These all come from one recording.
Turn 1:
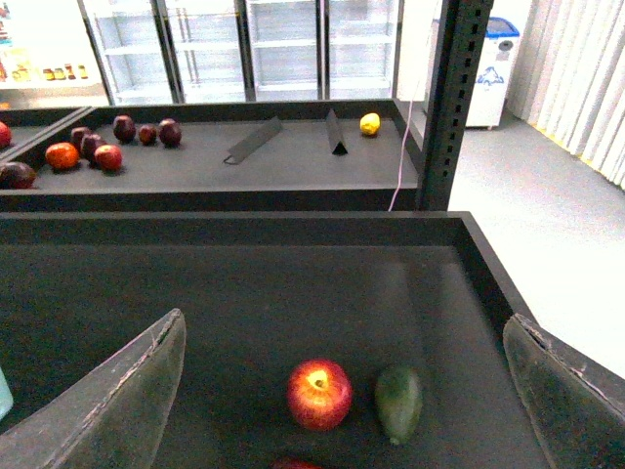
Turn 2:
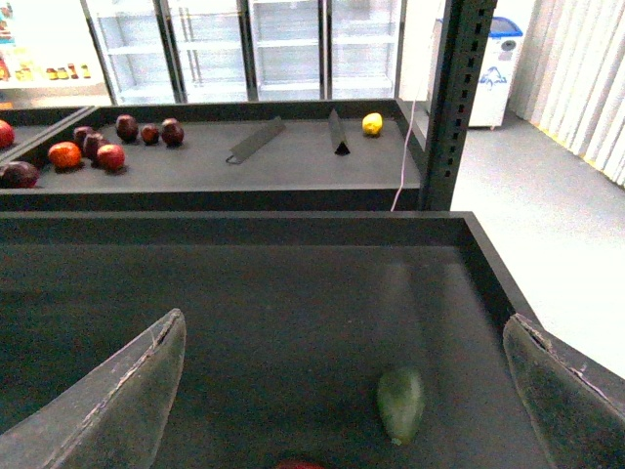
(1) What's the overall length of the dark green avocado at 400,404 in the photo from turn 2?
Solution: My estimate is 8.8 centimetres.
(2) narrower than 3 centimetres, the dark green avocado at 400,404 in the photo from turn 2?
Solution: nope
